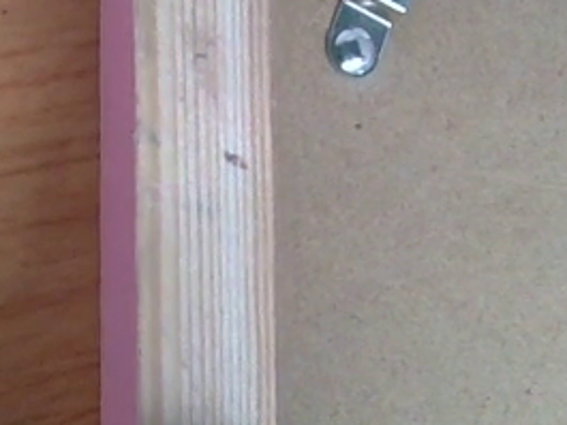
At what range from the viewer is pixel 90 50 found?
0.105 metres

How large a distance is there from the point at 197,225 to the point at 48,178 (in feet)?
0.090

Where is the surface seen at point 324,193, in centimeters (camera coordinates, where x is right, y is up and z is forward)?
(0.5, 0.3, 11.3)

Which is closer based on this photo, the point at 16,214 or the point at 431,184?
the point at 16,214

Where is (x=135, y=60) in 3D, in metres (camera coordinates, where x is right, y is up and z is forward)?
(-0.015, 0.015, 0.083)

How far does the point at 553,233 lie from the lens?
5.04 inches

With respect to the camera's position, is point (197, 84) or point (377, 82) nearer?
point (197, 84)

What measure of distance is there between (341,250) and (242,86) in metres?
0.034

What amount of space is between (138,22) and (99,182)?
0.026m

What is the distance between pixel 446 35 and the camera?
12.3 cm

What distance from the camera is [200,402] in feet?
0.267

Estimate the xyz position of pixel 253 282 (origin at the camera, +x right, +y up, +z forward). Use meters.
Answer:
(-0.003, -0.007, 0.086)

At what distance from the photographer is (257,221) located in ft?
0.285

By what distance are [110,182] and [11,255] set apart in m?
0.016

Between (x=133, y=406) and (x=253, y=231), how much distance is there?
0.070 feet

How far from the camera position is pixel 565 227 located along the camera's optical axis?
129 mm

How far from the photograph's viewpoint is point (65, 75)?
0.338ft

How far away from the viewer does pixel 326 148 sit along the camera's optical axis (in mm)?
113

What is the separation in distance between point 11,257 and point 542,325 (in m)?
0.076

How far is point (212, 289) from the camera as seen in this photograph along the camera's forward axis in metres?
0.084
